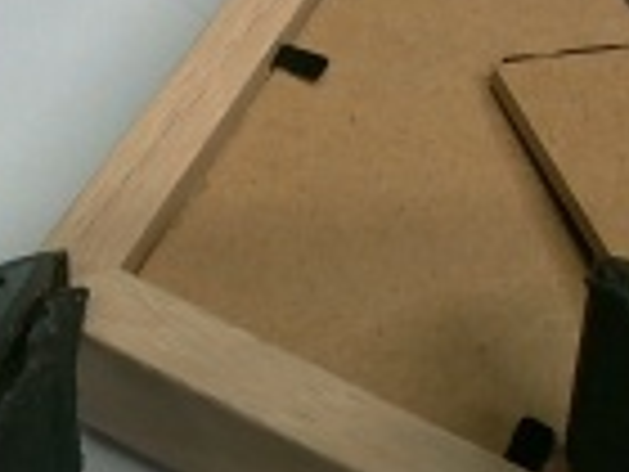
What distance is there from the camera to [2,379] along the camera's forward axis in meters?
0.077

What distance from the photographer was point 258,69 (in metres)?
0.136

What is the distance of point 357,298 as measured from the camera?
0.120 m

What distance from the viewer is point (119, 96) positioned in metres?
0.153

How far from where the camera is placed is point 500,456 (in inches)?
4.24

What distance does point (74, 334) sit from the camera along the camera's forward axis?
0.093 metres

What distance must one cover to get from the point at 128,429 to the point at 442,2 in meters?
0.092

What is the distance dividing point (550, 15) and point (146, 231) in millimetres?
91

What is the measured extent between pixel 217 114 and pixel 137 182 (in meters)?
0.017

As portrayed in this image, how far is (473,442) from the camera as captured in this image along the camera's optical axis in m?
0.108

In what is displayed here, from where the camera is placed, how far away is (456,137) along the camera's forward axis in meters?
0.145

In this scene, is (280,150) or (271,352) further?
(280,150)

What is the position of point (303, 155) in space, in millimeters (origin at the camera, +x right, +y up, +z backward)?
(-2, 11, -136)

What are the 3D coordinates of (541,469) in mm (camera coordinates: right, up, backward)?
(25, -26, -108)

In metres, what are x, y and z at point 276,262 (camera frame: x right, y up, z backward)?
(-0.005, -0.004, -0.121)

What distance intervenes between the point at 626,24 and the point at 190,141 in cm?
8.8

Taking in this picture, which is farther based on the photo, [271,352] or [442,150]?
[442,150]

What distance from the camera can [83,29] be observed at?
0.159 m

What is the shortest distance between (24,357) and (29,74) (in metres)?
0.081

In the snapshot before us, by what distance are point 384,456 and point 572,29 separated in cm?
9.8
